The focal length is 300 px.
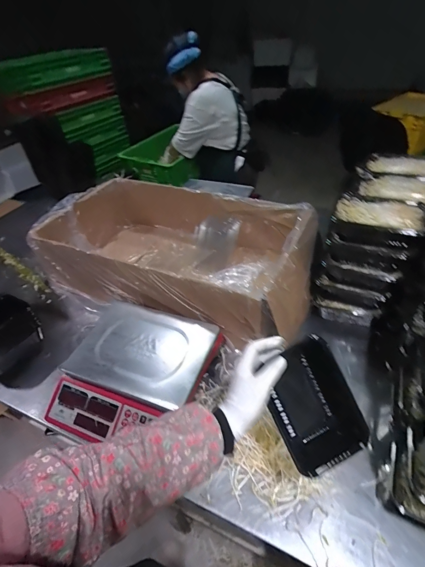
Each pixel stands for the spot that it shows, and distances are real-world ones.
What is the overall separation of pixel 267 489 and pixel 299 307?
1.287 ft

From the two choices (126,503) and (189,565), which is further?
(189,565)

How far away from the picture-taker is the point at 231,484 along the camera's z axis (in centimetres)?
56.0

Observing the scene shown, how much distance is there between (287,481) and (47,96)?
1920 mm

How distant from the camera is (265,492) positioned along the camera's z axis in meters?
0.55

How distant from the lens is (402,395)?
1.831ft

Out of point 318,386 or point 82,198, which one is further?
point 82,198

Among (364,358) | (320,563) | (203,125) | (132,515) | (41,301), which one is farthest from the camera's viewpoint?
(203,125)

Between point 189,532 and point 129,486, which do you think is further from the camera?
point 189,532

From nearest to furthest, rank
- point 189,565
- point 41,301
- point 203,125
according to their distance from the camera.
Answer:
1. point 41,301
2. point 189,565
3. point 203,125

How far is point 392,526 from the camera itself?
515 mm

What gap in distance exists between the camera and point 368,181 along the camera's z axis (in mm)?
759

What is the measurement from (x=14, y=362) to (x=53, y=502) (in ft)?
2.04

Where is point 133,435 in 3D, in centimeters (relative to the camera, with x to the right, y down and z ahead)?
(-10.5, 20.1, 40.4)

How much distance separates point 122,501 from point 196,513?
901 mm

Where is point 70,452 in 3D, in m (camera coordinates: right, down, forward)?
(-0.172, 0.204, 0.368)

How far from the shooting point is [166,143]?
76.39 inches

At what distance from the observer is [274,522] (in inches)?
20.57

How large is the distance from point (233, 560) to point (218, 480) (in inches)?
31.70

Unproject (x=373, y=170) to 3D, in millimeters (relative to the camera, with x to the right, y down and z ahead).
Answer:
(420, -294, 794)

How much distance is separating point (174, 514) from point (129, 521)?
965 millimetres

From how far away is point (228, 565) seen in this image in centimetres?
107.8

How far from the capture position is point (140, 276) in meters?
0.77
